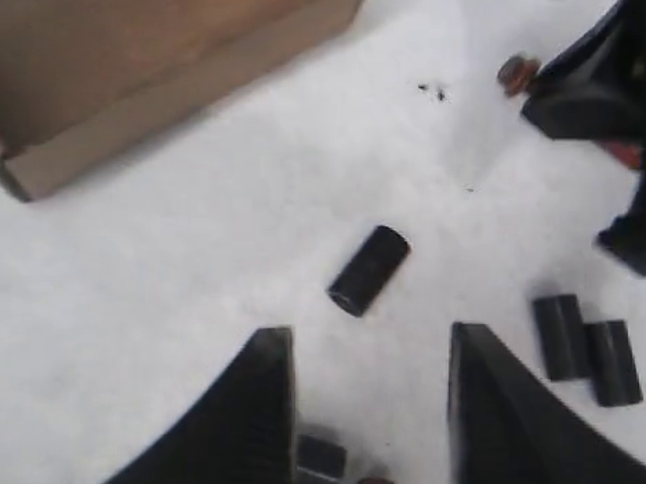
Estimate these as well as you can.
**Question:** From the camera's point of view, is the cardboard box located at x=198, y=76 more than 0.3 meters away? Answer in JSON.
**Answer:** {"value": false}

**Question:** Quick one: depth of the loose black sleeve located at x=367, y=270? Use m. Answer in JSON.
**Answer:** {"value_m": 0.267}

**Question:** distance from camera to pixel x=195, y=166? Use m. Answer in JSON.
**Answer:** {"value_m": 0.274}

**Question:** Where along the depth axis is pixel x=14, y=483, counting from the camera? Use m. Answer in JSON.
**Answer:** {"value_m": 0.242}

